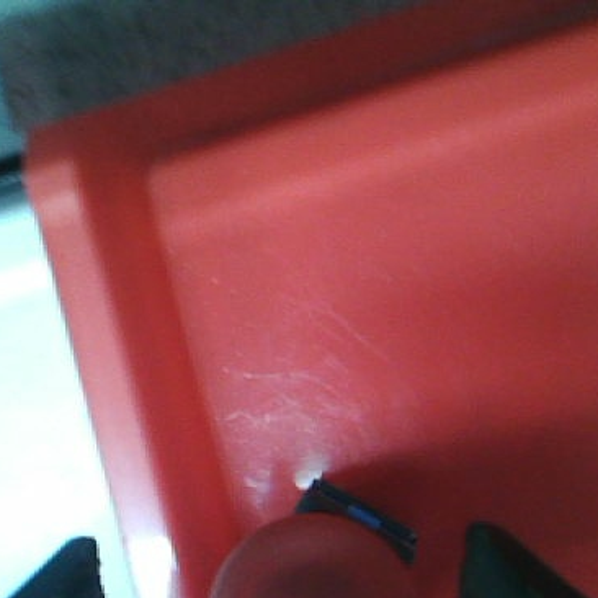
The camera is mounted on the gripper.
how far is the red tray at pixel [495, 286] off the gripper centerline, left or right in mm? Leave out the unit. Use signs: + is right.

+54

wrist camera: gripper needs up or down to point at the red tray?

up

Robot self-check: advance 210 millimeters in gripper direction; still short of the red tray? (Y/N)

N.

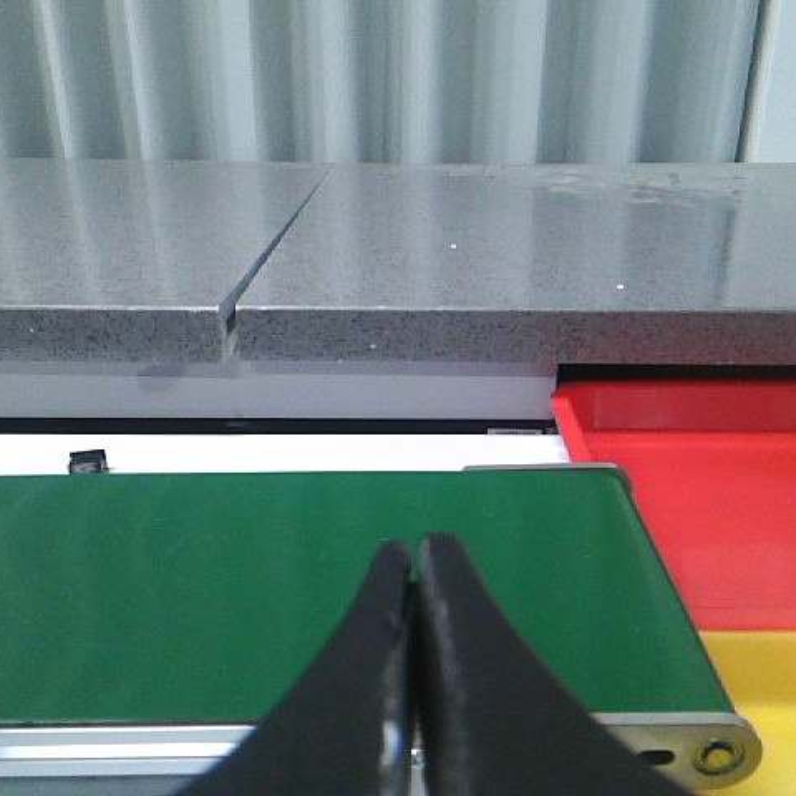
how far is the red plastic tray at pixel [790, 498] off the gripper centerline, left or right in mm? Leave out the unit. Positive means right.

+220

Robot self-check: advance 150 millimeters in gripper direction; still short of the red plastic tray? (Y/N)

Y.

